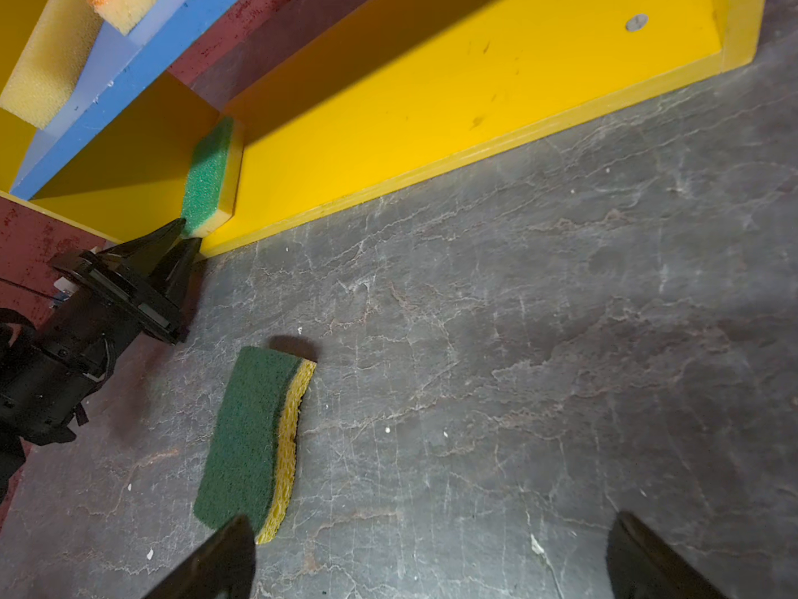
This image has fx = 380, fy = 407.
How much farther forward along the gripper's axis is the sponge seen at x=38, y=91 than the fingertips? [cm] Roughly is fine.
24 cm.

